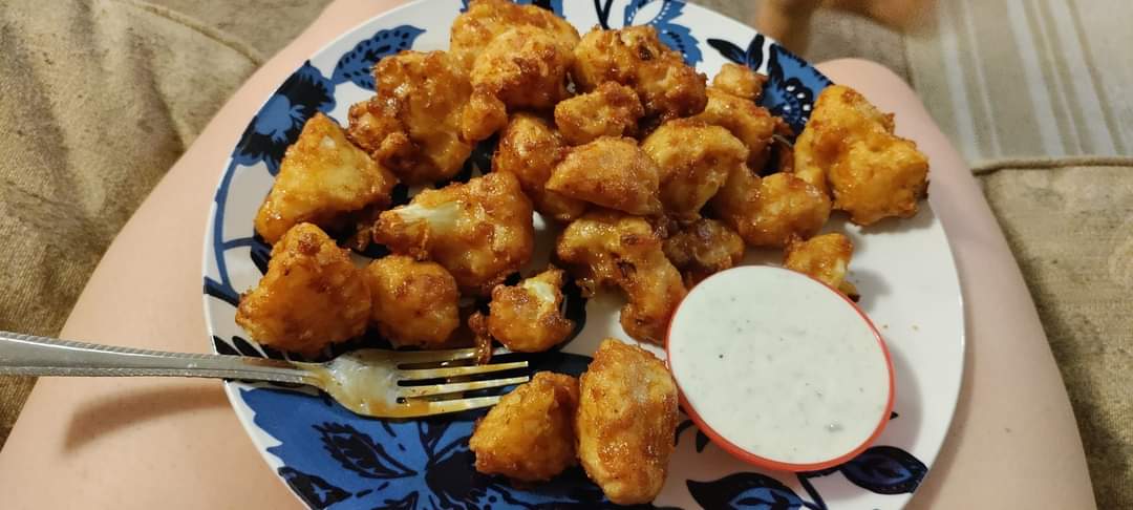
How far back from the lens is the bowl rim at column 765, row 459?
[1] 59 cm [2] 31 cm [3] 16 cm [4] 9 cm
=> 2
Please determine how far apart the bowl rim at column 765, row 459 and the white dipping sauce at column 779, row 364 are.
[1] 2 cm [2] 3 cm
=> 2
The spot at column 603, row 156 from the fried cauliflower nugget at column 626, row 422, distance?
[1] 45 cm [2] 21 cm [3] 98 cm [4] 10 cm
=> 4
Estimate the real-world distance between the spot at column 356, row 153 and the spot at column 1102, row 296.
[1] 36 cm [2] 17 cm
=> 1
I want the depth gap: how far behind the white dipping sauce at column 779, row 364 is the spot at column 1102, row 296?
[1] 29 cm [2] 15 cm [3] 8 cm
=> 2
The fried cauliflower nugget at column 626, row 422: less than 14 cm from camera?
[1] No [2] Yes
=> 1
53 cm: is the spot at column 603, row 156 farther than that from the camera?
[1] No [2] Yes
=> 1
